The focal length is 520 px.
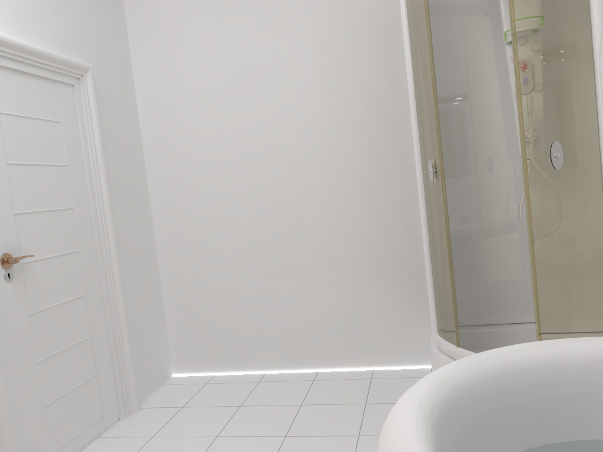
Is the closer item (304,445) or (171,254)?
(304,445)

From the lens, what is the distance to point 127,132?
3109mm

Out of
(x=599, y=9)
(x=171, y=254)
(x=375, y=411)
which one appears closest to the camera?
(x=599, y=9)

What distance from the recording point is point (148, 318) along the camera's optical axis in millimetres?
3143

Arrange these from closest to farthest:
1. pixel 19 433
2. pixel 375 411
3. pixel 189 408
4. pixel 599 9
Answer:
pixel 599 9 → pixel 19 433 → pixel 375 411 → pixel 189 408

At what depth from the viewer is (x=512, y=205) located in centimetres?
281

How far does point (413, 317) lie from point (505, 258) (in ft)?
1.99

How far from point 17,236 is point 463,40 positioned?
238cm

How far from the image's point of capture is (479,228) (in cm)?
286

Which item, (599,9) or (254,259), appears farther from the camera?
(254,259)

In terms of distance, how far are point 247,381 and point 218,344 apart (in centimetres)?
31

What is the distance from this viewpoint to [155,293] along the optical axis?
10.7ft

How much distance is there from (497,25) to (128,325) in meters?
2.58

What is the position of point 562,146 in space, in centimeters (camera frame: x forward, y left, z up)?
(194, -97, 30)

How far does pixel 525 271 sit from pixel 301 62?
67.3 inches

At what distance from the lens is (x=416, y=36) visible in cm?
241

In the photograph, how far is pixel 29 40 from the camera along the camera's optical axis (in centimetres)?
237

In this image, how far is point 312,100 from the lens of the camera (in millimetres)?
3016

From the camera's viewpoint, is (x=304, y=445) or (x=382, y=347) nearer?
(x=304, y=445)

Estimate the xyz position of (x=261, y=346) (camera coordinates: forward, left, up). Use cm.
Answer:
(322, 25, -75)

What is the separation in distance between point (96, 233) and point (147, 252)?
533mm

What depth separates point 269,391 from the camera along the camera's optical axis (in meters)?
2.92

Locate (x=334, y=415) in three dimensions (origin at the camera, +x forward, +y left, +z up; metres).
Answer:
(2.52, -0.16, -0.92)
